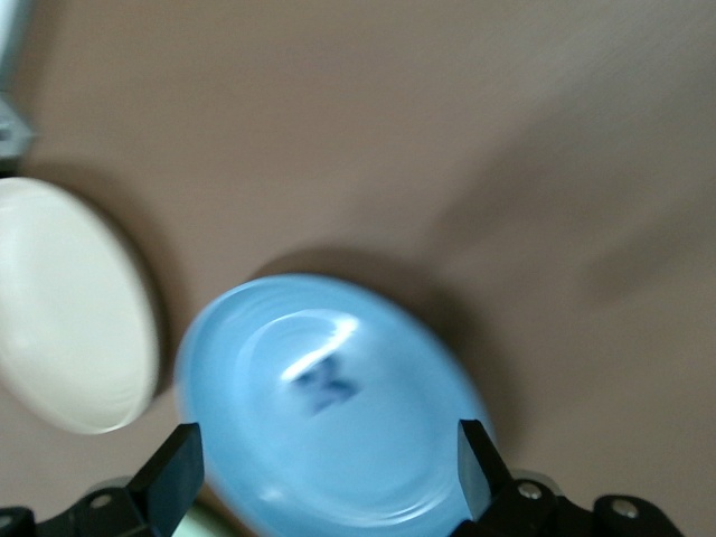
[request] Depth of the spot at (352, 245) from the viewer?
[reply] Its depth is about 238 mm.
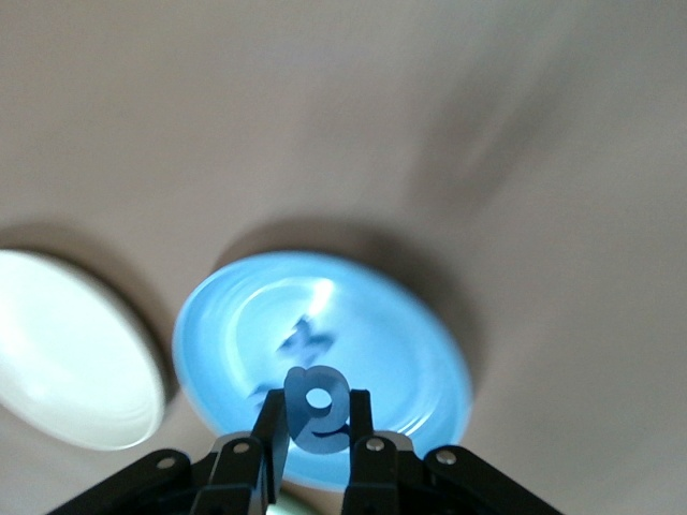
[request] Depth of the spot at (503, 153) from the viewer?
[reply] Its depth is about 194 mm.
